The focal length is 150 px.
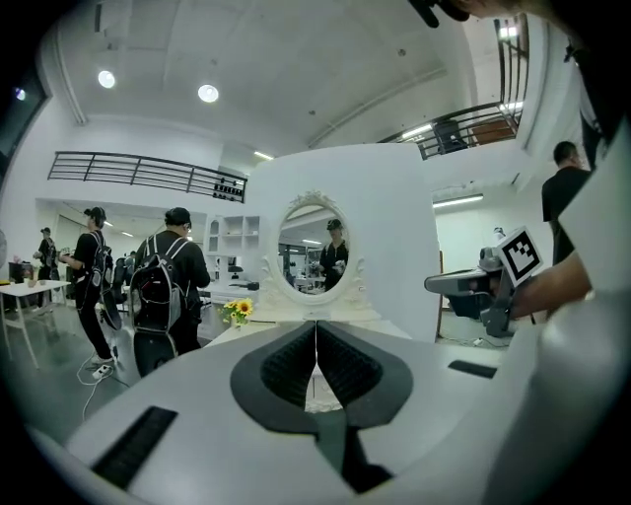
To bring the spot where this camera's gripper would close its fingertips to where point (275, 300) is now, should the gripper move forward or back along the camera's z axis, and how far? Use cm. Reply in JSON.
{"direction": "forward", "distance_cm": 74.0}

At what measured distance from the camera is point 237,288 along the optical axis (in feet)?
6.652

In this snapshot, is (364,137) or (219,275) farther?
(364,137)

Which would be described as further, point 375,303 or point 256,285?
point 256,285

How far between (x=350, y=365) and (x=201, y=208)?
4328 millimetres

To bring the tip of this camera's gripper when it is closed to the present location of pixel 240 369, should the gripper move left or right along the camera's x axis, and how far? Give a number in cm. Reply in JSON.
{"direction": "left", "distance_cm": 4.0}

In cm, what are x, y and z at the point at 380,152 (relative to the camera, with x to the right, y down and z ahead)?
(56.4, -83.7, 108.3)

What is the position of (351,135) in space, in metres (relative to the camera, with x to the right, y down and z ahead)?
(1.299, -3.989, 4.367)

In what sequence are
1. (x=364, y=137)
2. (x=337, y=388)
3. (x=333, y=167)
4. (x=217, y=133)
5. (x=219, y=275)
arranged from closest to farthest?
(x=337, y=388)
(x=333, y=167)
(x=219, y=275)
(x=217, y=133)
(x=364, y=137)

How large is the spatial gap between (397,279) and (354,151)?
1.250 m

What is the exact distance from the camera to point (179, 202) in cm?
278.0

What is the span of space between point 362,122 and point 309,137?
192.1cm

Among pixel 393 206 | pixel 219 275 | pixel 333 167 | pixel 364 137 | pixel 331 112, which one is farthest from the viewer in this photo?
pixel 364 137

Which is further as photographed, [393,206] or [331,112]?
[331,112]

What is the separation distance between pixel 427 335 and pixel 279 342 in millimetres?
1137

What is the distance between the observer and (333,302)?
85.8 centimetres

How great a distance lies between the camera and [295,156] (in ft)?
7.096

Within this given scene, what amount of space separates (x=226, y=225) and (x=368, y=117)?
521.0cm

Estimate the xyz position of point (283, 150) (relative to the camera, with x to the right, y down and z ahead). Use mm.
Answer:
(-1138, -3700, 4876)

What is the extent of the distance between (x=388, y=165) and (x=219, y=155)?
470.8 cm

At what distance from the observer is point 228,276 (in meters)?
2.340

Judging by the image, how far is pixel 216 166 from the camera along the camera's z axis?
3.478m

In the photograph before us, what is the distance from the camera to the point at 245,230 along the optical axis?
2246mm

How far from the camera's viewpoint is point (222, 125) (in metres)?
3.128

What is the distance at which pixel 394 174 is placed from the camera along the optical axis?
3.240 feet

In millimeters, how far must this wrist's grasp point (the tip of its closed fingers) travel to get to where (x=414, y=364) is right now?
71

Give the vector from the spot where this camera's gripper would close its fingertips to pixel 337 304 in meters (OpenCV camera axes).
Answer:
(0.133, 0.274, 0.750)
